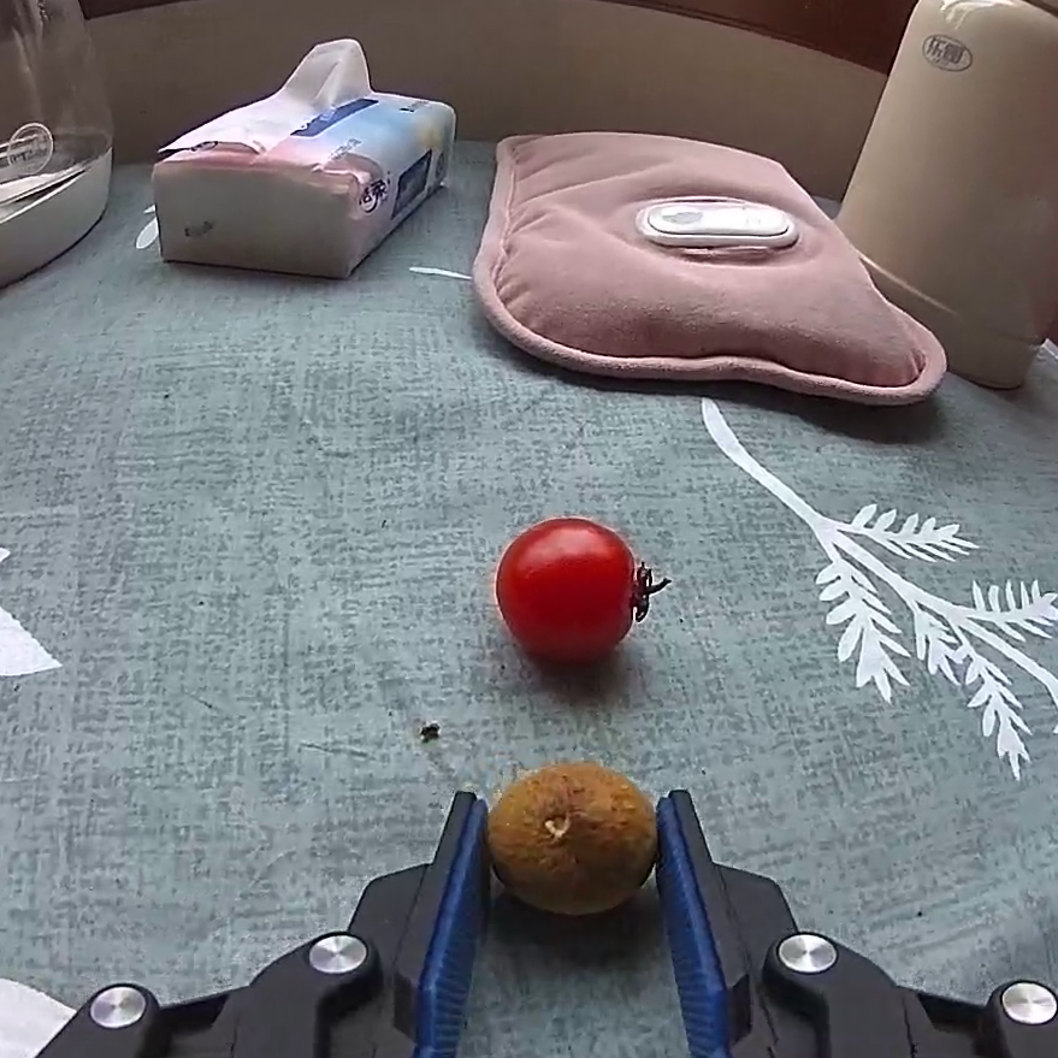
1. If the small brown fruit at column 572, row 840 were packed so it is in the same image column as the tissue pack, would that mean pushing it right?
No.
2. To start with the leftmost of the two items in the image, which should the arm pick up, the cream thermos or the tissue pack?
The tissue pack.
3. From the camera's angle, does the cream thermos head right if it's pushed at the red tomato at column 566, row 589?
No.
4. If you could just squeeze the small brown fruit at column 572, row 840 through an opening, would the tissue pack make it through that same opening?
No.
5. Suppose one were moved onto the camera's line of sight to the other, both keeping their distances. Which of the red tomato at column 566, row 589 or the cream thermos would be blocked?
The cream thermos.
